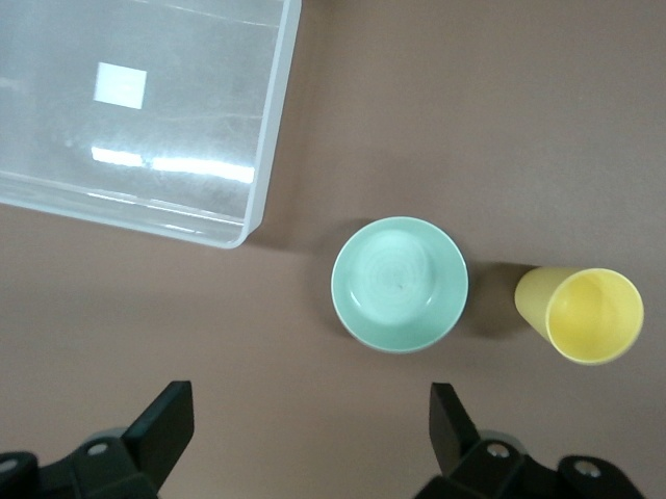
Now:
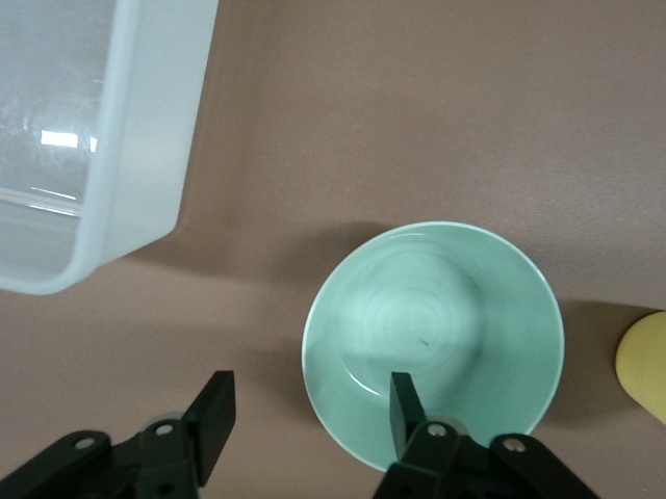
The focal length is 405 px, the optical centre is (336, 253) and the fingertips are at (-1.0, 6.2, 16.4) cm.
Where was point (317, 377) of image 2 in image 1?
[340, 303]
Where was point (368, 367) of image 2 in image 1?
[368, 300]
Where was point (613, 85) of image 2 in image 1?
[505, 137]
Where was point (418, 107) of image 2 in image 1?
[393, 154]
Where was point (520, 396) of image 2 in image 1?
[449, 312]
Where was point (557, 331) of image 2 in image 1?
[465, 275]
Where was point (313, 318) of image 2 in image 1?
[336, 271]
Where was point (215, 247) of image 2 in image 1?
[282, 234]
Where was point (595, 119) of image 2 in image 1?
[495, 156]
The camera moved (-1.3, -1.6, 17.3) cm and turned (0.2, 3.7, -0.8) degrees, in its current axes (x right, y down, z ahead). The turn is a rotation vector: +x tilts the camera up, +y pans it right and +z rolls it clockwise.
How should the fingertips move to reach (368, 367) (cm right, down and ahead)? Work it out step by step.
Match in image 1: (368, 300)
Lens distortion: small
With the camera's turn undone = (368, 300) rotated by (-0.2, -3.7, 0.8) degrees = (341, 302)
Parallax in y = 302 − 367 = -65 px
Pixels from centre = 302 − 253 = 49 px
Depth = (focal length × move down − pixels from centre × move ahead) ÷ parallax = (405 × (-1.6) − 49 × 17.3) ÷ (-65) = (-648 − 847.7) ÷ (-65) = -1495.7 ÷ (-65) = 23.0 cm
Right of the camera = (x − centre x) × depth ÷ focal length = (368 − 336) × 23.0 ÷ 405 = 1.8 cm
Down from the camera = (y − centre y) × depth ÷ focal length = (367 − 253) × 23.0 ÷ 405 = 6.5 cm
Offset = (right, down, depth) − fingertips = (1.8, 6.5, 23.0) − (-1.0, 6.2, 16.4) = (2.8, 0.3, 6.6) cm
Between the fingers? no
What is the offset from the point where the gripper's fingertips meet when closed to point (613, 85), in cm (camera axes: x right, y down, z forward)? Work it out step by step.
Match in image 1: (505, 137)
Lens distortion: small
With the camera's turn undone = (505, 137) rotated by (-0.2, -3.7, 0.8) degrees = (476, 143)
Parallax in x = 476 − 613 = -137 px
Pixels from centre = 476 − 336 = 140 px
Depth = (focal length × move right − pixels from centre × move ahead) ÷ parallax = (405 × (-1.3) − 140 × 17.3) ÷ (-137) = (-526.5 − 2422) ÷ (-137) = -2948.5 ÷ (-137) = 21.5 cm
Right of the camera ≈ 14.9 cm
Down from the camera ≈ -9.1 cm
Offset = (right, down, depth) − fingertips = (14.9, -9.1, 21.5) − (-1.0, 6.2, 16.4) = (15.9, -15.3, 5.1) cm
Between the fingers? no
